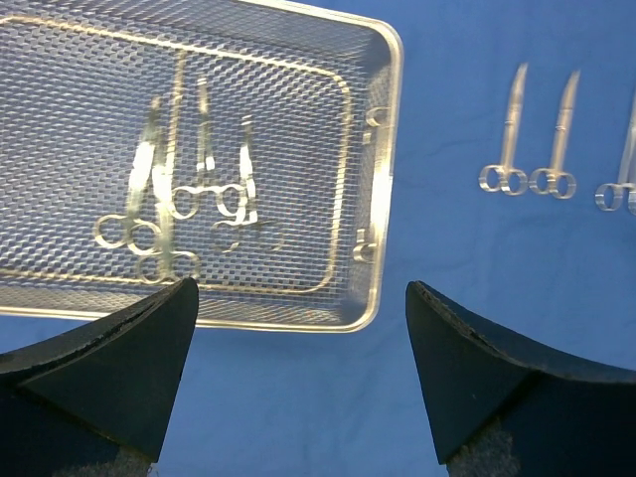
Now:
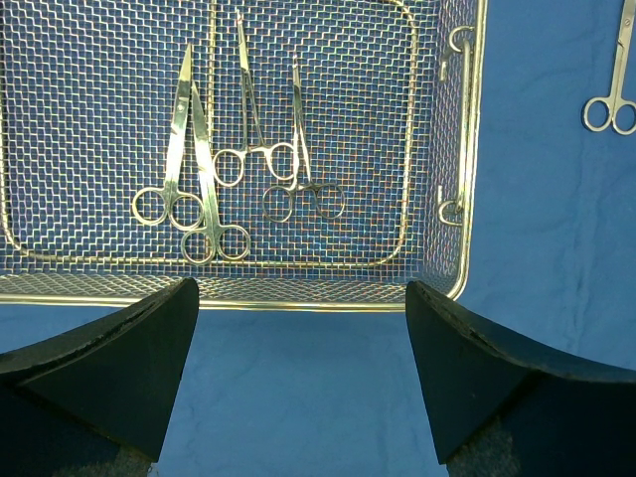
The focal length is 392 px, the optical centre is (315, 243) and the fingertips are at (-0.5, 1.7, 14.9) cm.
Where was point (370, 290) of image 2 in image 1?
[302, 313]
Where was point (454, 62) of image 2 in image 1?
[374, 132]
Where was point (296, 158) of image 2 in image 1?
[243, 198]
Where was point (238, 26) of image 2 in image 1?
[201, 84]
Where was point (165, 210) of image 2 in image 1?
[125, 235]
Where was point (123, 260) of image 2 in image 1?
[83, 277]
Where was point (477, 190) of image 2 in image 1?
[390, 234]
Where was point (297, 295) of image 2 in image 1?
[238, 315]
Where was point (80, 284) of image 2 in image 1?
[42, 297]
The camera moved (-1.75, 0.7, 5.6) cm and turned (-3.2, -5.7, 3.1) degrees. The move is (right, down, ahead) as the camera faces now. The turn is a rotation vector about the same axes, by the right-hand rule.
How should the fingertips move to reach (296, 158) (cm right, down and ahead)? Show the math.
In image 1: (243, 198)
Lens distortion: small
With the camera's turn undone = (243, 198) rotated by (3.2, 5.7, -3.1) degrees = (279, 179)
Disparity in y = 179 - 158 = 21 px
Pixels from centre = 179 - 243 = -64 px
Depth = (focal length * move down - pixels from centre * move ahead) / disparity = (392 * 0.7 - (-64) * 5.6) / 21 = (274.4 - (-358.4)) / 21 = 632.8 / 21 = 30.1 cm
Right of the camera = (x - centre x) * depth / focal length = (296 - 315) * 30.1 / 392 = -1.5 cm
Down from the camera = (y - centre y) * depth / focal length = (158 - 243) * 30.1 / 392 = -6.5 cm
From the fingertips = (right, down, depth) - fingertips = (-1.5, -6.5, 30.1) - (-0.5, 1.7, 14.9) = (-1.0, -8.2, 15.2) cm
Between the fingers? no
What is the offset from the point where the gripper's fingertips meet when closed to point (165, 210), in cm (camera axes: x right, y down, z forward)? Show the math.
In image 1: (125, 235)
Lens distortion: small
With the camera's turn undone = (125, 235) rotated by (3.2, 5.7, -3.1) degrees = (170, 223)
Disparity in y = 223 - 210 = 13 px
Pixels from centre = 223 - 243 = -20 px
Depth = (focal length * move down - pixels from centre * move ahead) / disparity = (392 * 0.7 - (-20) * 5.6) / 13 = (274.4 - (-112)) / 13 = 386.4 / 13 = 29.7 cm
Right of the camera = (x - centre x) * depth / focal length = (165 - 315) * 29.7 / 392 = -11.4 cm
Down from the camera = (y - centre y) * depth / focal length = (210 - 243) * 29.7 / 392 = -2.5 cm
From the fingertips = (right, down, depth) - fingertips = (-11.4, -2.5, 29.7) - (-0.5, 1.7, 14.9) = (-10.9, -4.2, 14.8) cm
Between the fingers? no
